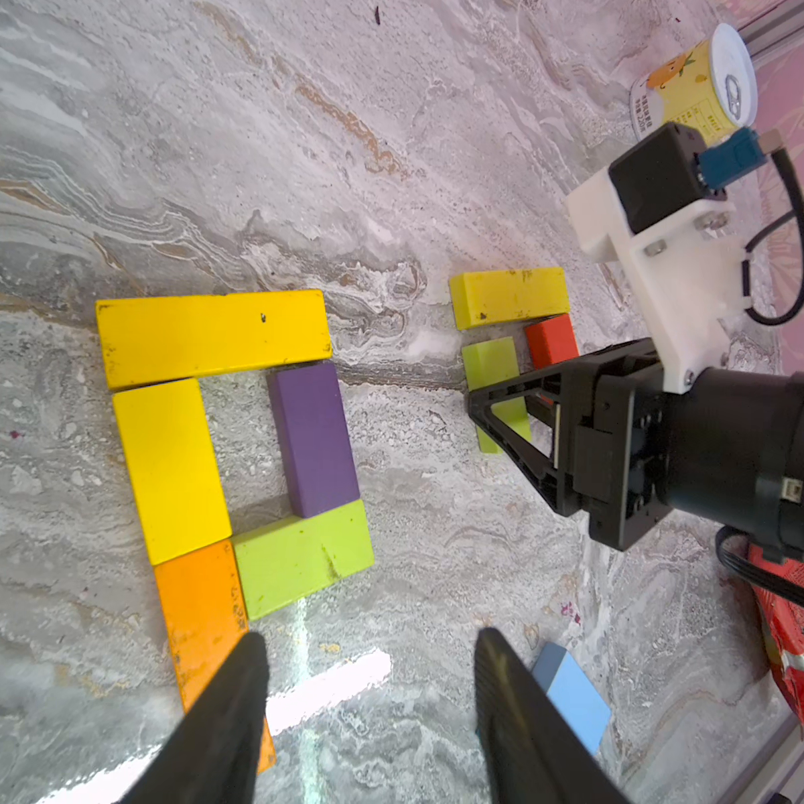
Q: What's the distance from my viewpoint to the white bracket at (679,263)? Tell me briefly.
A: Looks like 18.0 centimetres.
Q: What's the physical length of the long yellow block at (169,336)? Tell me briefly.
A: Somewhere around 8.9 centimetres.
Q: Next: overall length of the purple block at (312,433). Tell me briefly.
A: Maybe 6.0 centimetres.
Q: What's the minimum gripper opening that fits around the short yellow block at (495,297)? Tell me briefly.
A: Probably around 2.8 centimetres.
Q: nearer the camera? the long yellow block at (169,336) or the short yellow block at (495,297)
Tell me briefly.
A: The long yellow block is nearer the lens.
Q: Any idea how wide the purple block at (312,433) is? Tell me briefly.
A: Approximately 3.1 centimetres.
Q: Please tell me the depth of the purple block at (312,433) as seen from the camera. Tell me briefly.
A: The purple block at (312,433) sits about 19.8 centimetres away.
